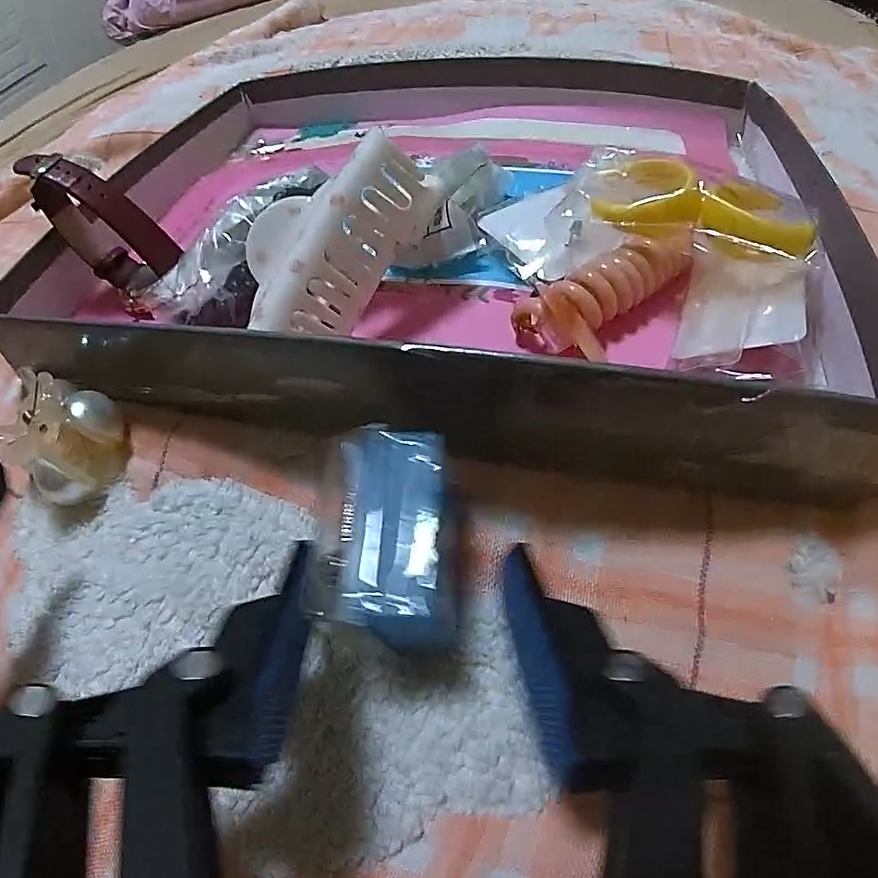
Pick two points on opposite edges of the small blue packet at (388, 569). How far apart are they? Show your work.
Real size: about 4.4 cm
Edges: (387, 645), (392, 429)
Size in pixels = sqrt((392 - 387)^2 + (645 - 429)^2) = 216 px
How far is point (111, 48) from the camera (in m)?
1.92
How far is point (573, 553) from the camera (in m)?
0.12
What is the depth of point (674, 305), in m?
0.15
